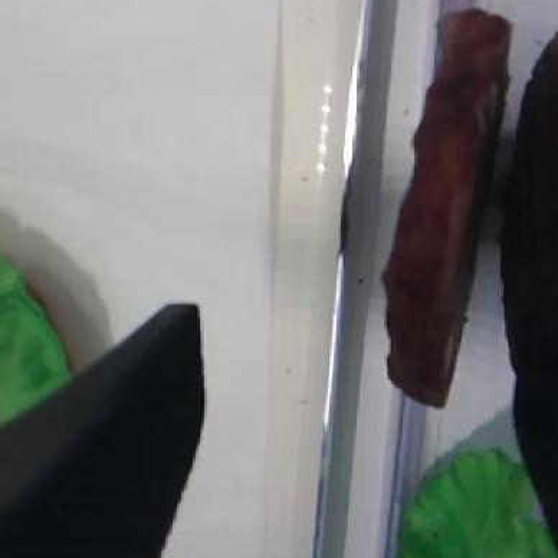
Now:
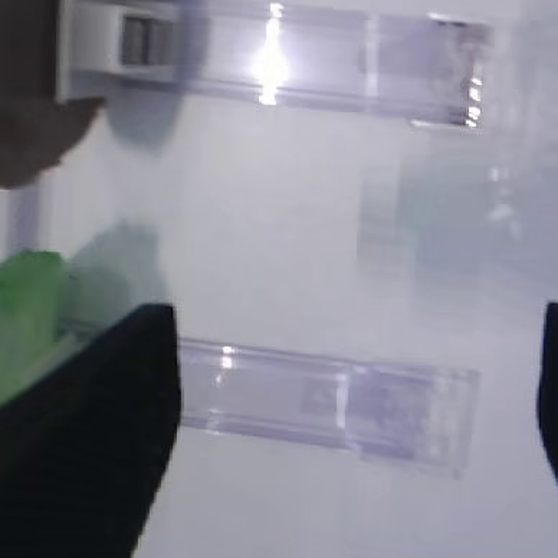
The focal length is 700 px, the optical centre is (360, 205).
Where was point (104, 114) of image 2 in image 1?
hidden
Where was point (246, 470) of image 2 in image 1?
out of view
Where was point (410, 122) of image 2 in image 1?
out of view
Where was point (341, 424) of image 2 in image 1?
out of view
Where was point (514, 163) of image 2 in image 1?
out of view
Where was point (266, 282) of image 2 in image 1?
out of view
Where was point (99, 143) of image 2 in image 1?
hidden
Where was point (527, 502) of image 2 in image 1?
out of view
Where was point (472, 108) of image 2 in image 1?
out of view
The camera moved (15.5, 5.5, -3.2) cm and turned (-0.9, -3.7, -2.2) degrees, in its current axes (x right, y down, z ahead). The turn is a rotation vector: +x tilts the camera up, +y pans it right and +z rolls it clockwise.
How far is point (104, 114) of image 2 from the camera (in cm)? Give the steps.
Same point in image 1: hidden, so can't triangulate
Depth ≈ 25.2 cm
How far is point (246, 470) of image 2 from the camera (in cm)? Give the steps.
Same point in image 1: out of view, so can't triangulate
Depth ≈ 27.0 cm
